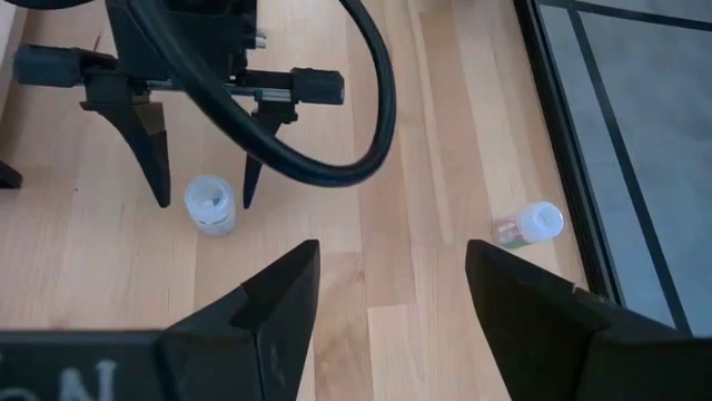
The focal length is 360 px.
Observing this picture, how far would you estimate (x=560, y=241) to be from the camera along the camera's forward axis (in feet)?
1.284

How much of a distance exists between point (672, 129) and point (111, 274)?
2.488m

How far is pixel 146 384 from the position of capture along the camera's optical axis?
0.116ft

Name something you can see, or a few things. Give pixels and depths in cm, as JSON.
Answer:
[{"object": "pink-topped bottle", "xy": [528, 223], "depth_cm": 32.4}]

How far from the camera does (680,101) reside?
1.967 metres

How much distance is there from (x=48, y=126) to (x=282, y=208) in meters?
0.202

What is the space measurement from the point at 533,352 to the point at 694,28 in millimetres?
3217

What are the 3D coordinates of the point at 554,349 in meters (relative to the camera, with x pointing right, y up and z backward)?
(0.036, -0.028, -0.065)

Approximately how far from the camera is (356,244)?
0.330m

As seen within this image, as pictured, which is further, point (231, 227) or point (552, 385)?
point (231, 227)

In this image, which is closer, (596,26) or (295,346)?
(295,346)

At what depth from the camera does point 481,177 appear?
0.391m

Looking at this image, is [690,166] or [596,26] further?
[596,26]

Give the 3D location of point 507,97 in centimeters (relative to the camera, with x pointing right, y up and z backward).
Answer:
(18.6, 12.6, -44.3)

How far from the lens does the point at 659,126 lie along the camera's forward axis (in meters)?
1.860

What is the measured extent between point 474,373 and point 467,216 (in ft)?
0.485

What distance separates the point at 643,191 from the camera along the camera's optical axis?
5.517ft

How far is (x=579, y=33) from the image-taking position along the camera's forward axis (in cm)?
194.0
